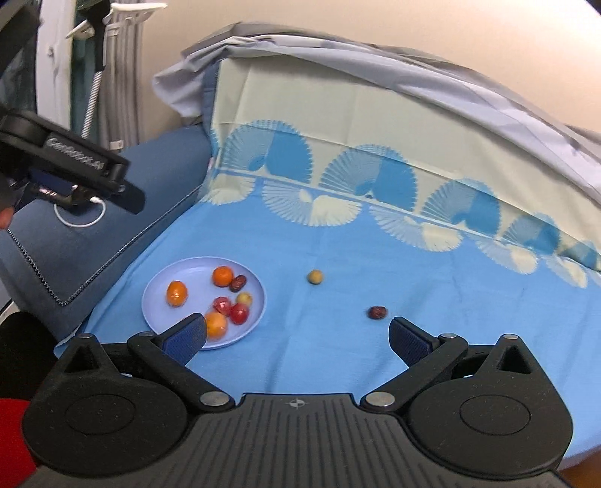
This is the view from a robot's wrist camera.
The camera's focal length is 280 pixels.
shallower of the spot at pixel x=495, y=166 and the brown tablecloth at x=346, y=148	Not in the image.
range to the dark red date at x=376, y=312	447 mm.
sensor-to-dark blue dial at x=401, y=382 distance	Not in this picture.
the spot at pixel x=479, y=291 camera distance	526 mm.
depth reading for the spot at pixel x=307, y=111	695 mm.
